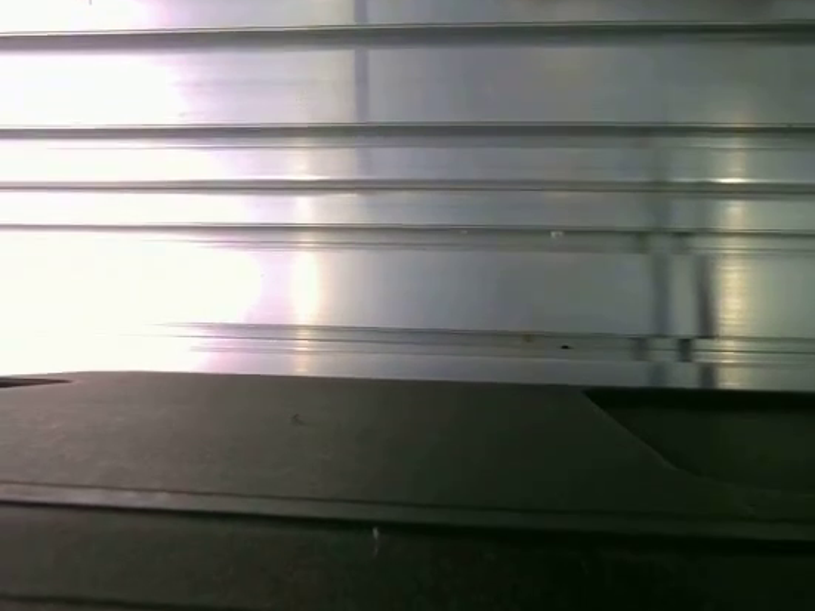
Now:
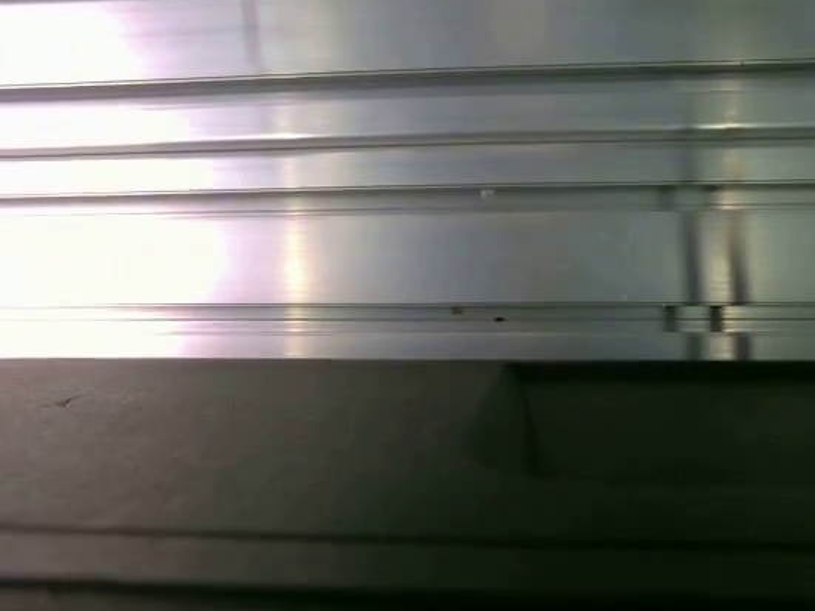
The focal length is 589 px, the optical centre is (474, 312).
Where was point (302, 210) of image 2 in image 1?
[382, 242]
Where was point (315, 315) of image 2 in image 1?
[391, 336]
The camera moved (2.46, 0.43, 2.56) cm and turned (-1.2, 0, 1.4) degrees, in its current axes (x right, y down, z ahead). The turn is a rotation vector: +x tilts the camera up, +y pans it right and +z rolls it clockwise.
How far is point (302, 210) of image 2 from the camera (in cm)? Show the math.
Same point in image 1: (382, 242)
Lens distortion: small
Without the rotation = (382, 242) rotated by (1.2, 0, -1.4) degrees = (380, 232)
Disparity in x = 380 - 302 = 78 px
Pixels from centre = 380 - 474 = -94 px
Depth = (focal length · move right - pixels from centre · move ahead) / disparity = (589 · 2.46 - (-94) · 2.56) / 78 = (1448.94 - (-240.64)) / 78 = 1689.58 / 78 = 21.7 cm
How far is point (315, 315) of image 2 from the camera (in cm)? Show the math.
Same point in image 1: (391, 336)
Lens distortion: small
Without the rotation = (391, 336) rotated by (1.2, 0, -1.4) degrees = (392, 326)
Disparity in x = 392 - 315 = 77 px
Pixels from centre = 392 - 474 = -82 px
Depth = (focal length · move right - pixels from centre · move ahead) / disparity = (589 · 2.46 - (-82) · 2.56) / 77 = (1448.94 - (-209.92)) / 77 = 1658.86 / 77 = 21.5 cm
